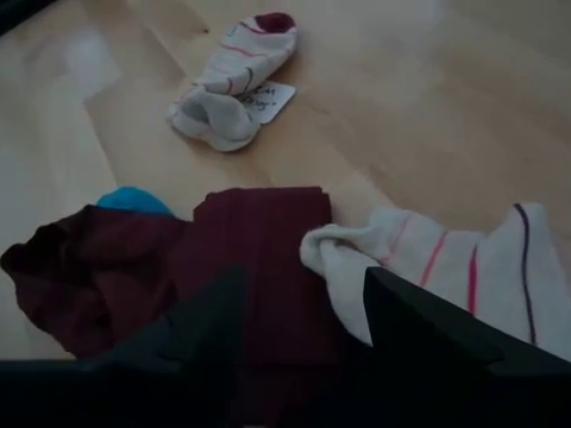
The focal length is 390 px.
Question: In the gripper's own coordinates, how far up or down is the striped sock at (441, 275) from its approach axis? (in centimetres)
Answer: 2.5 centimetres down

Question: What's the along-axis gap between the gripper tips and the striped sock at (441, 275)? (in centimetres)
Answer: Approx. 4.7 centimetres

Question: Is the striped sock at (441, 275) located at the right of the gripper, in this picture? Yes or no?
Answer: Yes

